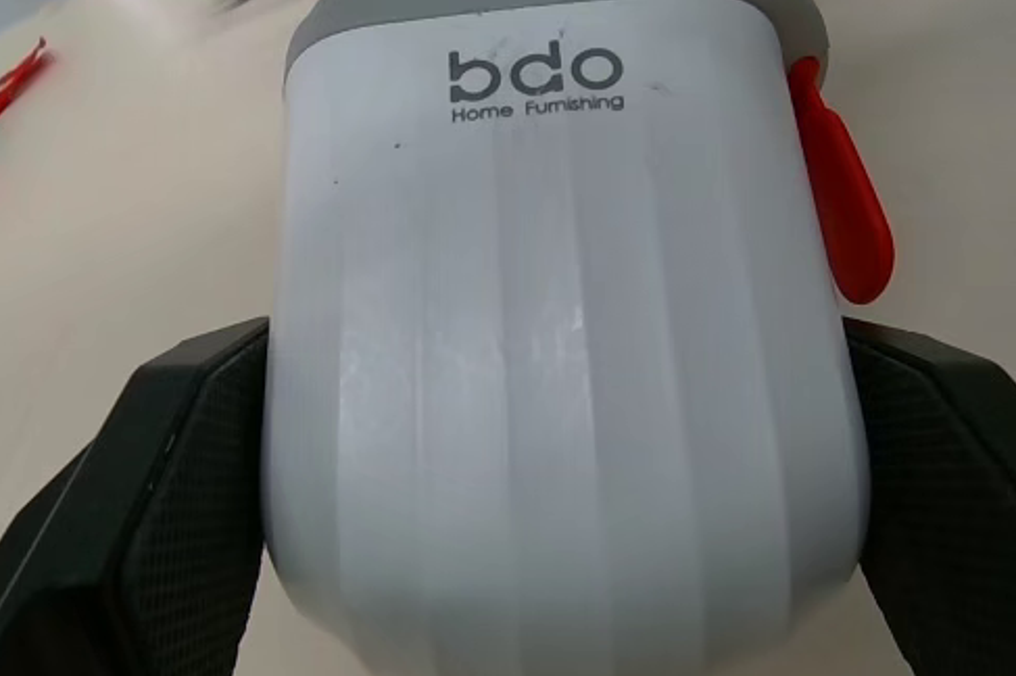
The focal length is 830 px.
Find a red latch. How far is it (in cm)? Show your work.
Position in the image: (843, 195)
Opposite edges: (813, 60), (873, 299)
Span in pixels = √((873 - 813)² + (299 - 60)²) = 246 px
Physical span ≈ 3.3 cm
Depth = focal length × physical span / span in pixels = 830 × 3.3 / 246 = 11.1 cm
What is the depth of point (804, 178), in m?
0.090
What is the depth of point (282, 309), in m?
0.087
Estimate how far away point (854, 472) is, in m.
0.074
